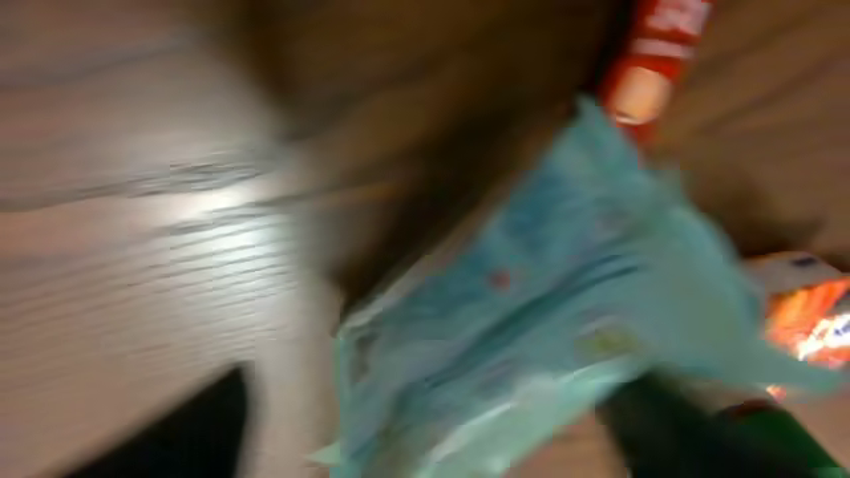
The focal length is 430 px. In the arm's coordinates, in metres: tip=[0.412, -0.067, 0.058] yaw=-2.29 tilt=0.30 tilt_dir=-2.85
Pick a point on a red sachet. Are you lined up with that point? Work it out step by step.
Red sachet: pixel (659, 53)
Spot straight below the gripper: (372, 232)
Gap right in the picture: about 0.086 m
Gap up in the picture: about 0.057 m
Picture right, in the arm's axes = (cos(yaw), sin(yaw)) = (cos(-2.29), sin(-2.29)) = (-0.659, -0.752)
Picture up, in the arm's axes = (-sin(yaw), cos(yaw)) = (0.752, -0.659)
Move = gap right * picture right + gap up * picture up = 0.086 * (-0.659, -0.752) + 0.057 * (0.752, -0.659) = (-0.014, -0.102) m
New position = tip + move = (0.412, -0.067) + (-0.014, -0.102) = (0.398, -0.169) m
Length of the move = sqrt((-0.014)^2 + (-0.102)^2) = 0.103 m
Lined up (within 0.02 m)? 0.103 >= 0.02, so no
